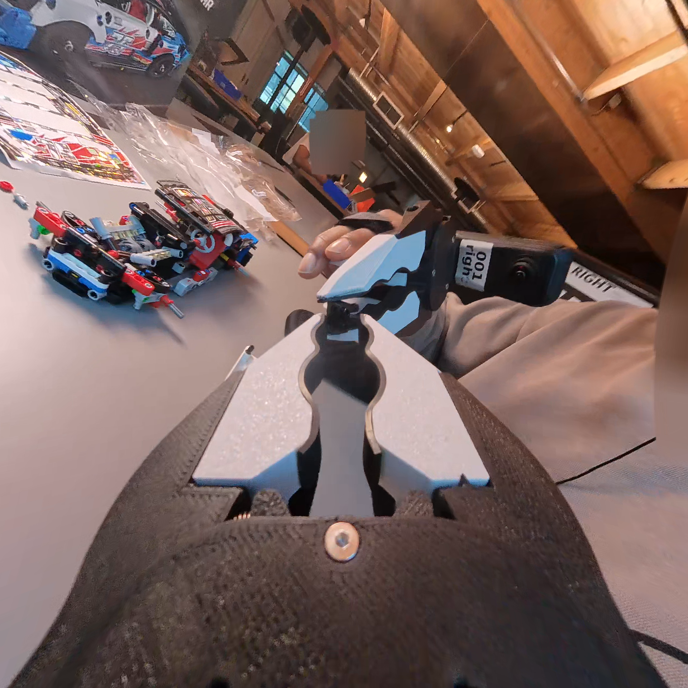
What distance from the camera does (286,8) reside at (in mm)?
4597

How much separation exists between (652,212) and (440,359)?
4789 mm

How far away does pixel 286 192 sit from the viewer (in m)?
1.056

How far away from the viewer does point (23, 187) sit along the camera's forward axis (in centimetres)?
24.4

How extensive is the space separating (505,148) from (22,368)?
16.756ft

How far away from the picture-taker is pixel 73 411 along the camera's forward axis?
15.7cm

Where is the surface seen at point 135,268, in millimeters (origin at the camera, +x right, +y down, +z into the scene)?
(-167, -60, 231)

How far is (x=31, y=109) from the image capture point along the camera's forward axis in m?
0.300

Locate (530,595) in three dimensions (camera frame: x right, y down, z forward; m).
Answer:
(0.029, 0.038, 0.044)

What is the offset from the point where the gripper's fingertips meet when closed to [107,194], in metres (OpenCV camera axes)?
(-0.263, -0.152, 0.168)

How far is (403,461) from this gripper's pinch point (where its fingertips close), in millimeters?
96

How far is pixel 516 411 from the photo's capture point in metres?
0.269

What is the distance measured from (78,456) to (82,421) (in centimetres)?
2.0

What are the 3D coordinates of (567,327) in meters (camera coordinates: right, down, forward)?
(0.240, -0.018, 0.311)

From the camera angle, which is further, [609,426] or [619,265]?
[619,265]

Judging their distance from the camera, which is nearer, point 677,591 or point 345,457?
point 677,591

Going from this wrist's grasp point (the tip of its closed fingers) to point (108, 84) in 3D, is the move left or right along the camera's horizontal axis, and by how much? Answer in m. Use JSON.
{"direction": "left", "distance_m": 0.377}

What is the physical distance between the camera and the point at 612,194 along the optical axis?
10.852 ft

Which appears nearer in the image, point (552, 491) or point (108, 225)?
point (552, 491)

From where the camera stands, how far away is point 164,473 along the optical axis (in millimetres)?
64

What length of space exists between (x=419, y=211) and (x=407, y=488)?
0.174 m

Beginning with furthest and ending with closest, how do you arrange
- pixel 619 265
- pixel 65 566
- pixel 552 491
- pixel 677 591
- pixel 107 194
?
1. pixel 619 265
2. pixel 107 194
3. pixel 677 591
4. pixel 65 566
5. pixel 552 491

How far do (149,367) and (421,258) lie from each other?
0.708 feet

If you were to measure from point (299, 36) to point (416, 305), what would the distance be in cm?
511.8

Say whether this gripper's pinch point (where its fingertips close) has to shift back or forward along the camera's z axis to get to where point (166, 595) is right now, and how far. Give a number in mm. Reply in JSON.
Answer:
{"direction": "back", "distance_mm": 109}

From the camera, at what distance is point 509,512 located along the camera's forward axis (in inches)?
2.30

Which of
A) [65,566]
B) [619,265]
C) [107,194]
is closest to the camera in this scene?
[65,566]
